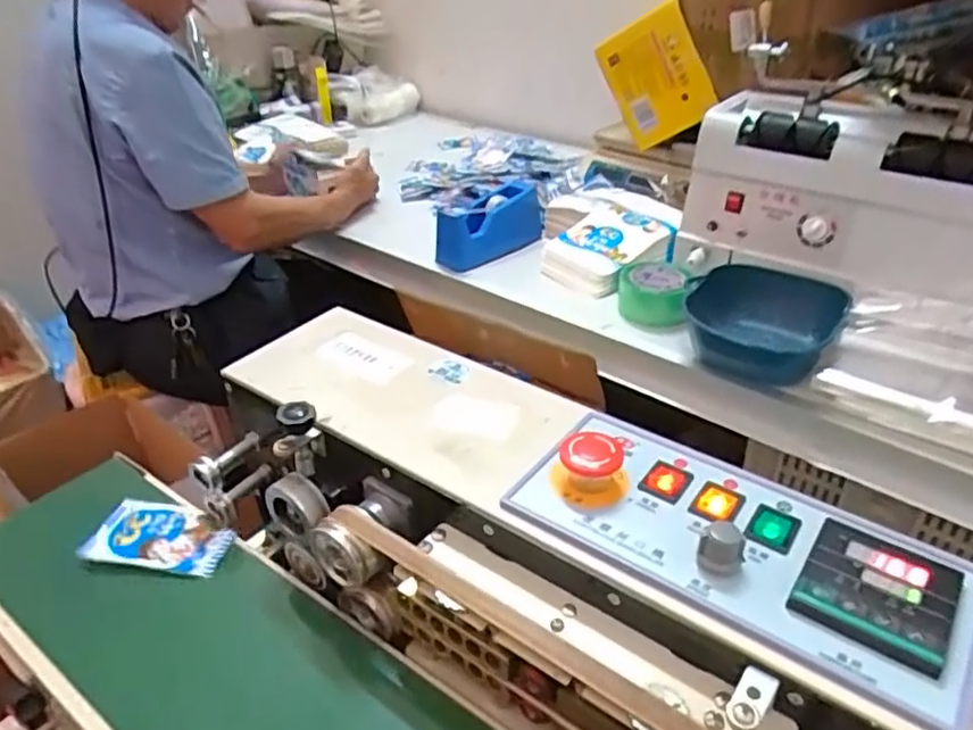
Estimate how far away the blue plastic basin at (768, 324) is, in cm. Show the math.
Endpoints: (685, 307), (850, 307)
True size ~ 22.2 cm
Size in the image = 850 - 685 = 165 px
Focal length ~ 720 px
Depth = focal length * true size / size in the image = 720 * 22.2 / 165 = 96.9 cm
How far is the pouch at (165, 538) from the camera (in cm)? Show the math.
Endpoints: (98, 527), (230, 547)
True size ~ 10.4 cm
Size in the image = sqrt((230 - 98)**2 + (547 - 527)**2) = 134 px
Depth = focal length * true size / size in the image = 720 * 10.4 / 134 = 55.9 cm
